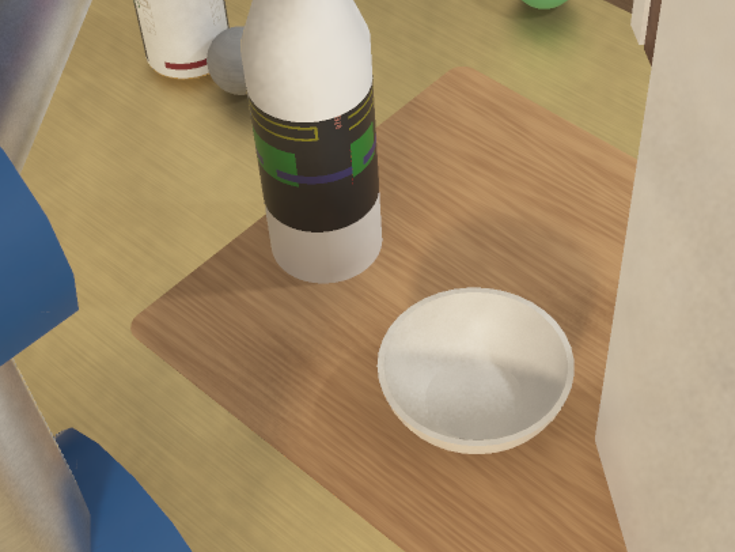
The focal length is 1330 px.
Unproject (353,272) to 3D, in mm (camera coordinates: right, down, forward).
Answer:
(-7, -2, 697)

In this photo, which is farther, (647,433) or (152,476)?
(152,476)

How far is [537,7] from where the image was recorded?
2.701 ft

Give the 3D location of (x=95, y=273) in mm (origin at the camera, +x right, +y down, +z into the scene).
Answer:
(-145, -1, 710)

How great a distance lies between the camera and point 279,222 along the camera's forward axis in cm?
67.4

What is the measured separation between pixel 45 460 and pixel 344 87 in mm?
269

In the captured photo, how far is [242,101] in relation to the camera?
31.19 inches

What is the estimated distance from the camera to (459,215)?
0.724 meters

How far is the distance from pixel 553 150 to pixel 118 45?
0.923ft

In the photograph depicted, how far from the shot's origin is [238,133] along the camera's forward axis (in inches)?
30.48

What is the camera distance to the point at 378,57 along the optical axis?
81.2cm

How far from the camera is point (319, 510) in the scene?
0.609 m

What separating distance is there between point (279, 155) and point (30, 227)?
1.019ft

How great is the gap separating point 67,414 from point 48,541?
267 mm

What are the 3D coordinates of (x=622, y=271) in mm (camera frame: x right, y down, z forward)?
(102, -2, 529)

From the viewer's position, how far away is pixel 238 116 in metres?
0.784

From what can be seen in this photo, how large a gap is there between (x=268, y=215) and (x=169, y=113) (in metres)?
0.140

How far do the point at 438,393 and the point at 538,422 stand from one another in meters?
0.065

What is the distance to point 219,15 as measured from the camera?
0.784 meters
